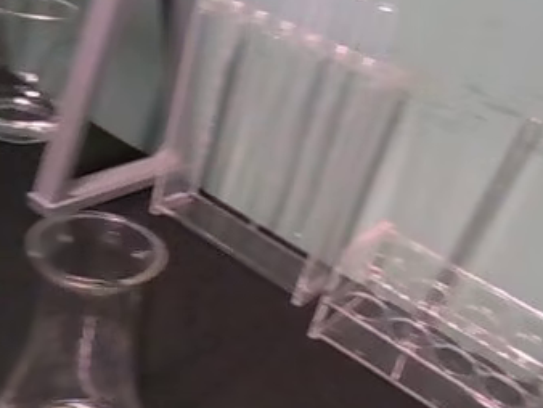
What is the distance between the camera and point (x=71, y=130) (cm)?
47

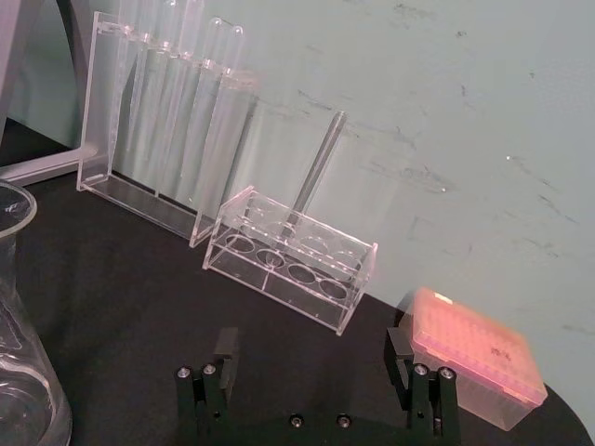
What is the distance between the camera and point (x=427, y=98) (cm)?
34

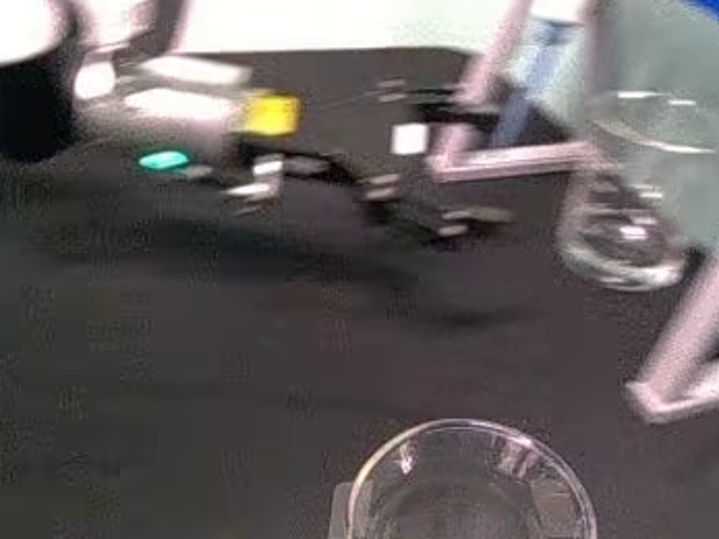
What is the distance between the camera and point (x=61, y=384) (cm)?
45

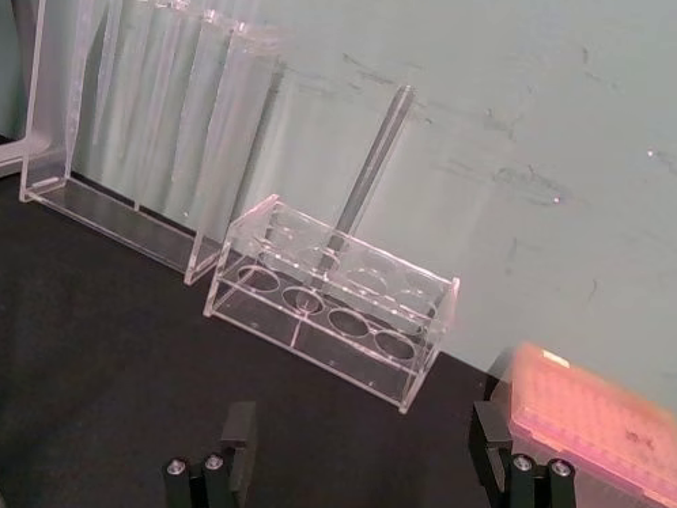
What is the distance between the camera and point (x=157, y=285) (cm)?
38

